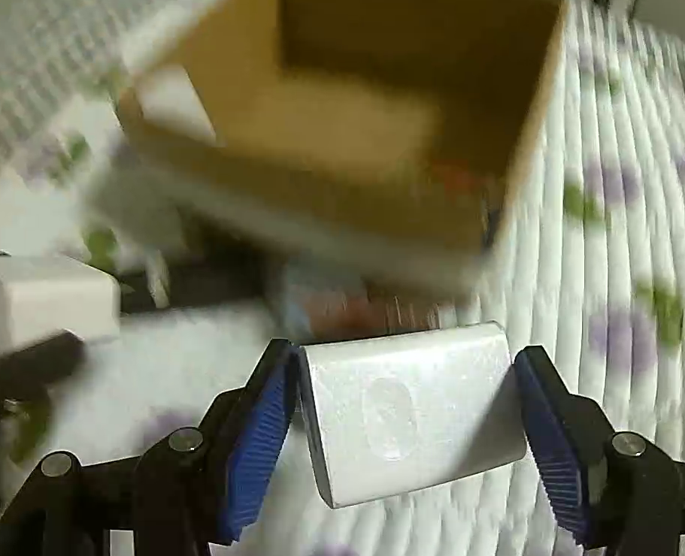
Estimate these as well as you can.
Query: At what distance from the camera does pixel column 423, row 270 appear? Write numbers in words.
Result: twenty-four centimetres
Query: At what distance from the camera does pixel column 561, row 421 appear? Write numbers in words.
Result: eight centimetres
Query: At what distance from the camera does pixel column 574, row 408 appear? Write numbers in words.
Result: nine centimetres
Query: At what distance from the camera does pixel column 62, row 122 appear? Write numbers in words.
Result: thirty-three centimetres
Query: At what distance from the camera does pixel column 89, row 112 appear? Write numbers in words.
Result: thirty-four centimetres
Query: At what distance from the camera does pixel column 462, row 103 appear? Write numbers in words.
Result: thirty-three centimetres
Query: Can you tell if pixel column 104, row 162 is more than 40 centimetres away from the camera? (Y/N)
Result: N
